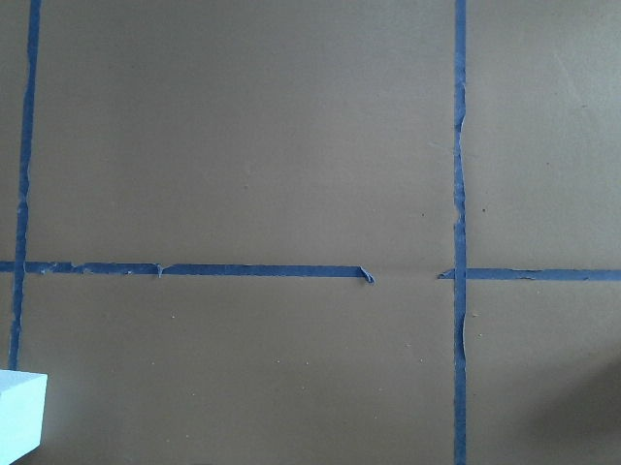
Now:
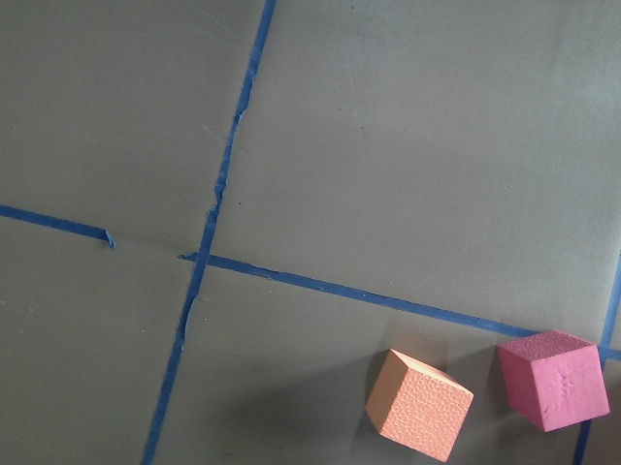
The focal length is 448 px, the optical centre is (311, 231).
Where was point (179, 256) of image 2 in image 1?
[437, 276]
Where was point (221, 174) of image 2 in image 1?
[457, 185]
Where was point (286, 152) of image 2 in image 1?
[516, 148]
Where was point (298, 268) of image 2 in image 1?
[559, 262]
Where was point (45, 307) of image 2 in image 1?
[319, 357]
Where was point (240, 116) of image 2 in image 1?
[461, 124]
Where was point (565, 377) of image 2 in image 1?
out of view
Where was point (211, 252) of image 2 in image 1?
[467, 265]
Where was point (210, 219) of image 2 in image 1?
[458, 232]
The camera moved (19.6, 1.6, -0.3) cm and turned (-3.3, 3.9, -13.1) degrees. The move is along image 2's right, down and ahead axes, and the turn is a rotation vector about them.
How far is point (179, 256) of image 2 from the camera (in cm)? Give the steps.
Match in image 1: (437, 276)
Lens distortion: small
Without the rotation = (437, 276) rotated by (3.3, -3.9, 13.1) degrees = (394, 273)
Shift in x = 394 - 179 = 215 px
Pixels from centre = 394 - 311 = 83 px
Depth = (focal length × move right - pixels from centre × move ahead) / shift = (448 × 19.6 - 83 × (-0.3)) / 215 = (8780.8 - (-24.9)) / 215 = 8805.7 / 215 = 41.0 cm
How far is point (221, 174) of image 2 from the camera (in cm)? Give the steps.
Match in image 1: (457, 185)
Lens distortion: small
Without the rotation = (457, 185) rotated by (3.3, -3.9, 13.1) degrees = (434, 191)
Shift in x = 434 - 221 = 213 px
Pixels from centre = 434 - 311 = 123 px
Depth = (focal length × move right - pixels from centre × move ahead) / shift = (448 × 19.6 - 123 × (-0.3)) / 213 = (8780.8 - (-36.9)) / 213 = 8817.7 / 213 = 41.4 cm
